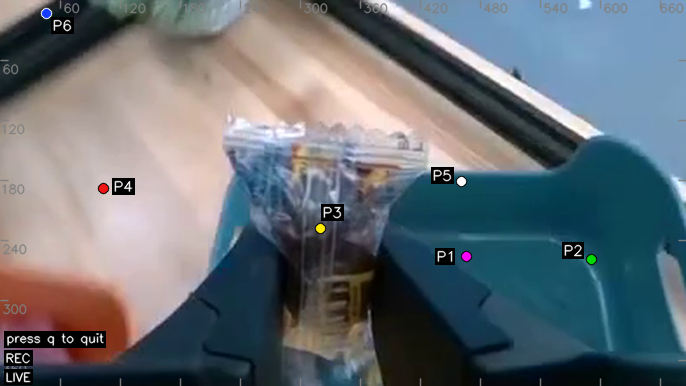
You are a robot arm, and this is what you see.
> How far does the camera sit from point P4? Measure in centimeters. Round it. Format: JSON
{"answer_cm": 39}
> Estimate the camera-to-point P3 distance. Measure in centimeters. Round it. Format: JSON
{"answer_cm": 9}
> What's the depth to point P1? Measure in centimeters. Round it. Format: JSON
{"answer_cm": 33}
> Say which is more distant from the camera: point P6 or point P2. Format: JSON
{"answer": "point P6"}
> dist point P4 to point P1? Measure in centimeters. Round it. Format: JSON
{"answer_cm": 25}
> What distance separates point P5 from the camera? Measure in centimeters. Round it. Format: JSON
{"answer_cm": 31}
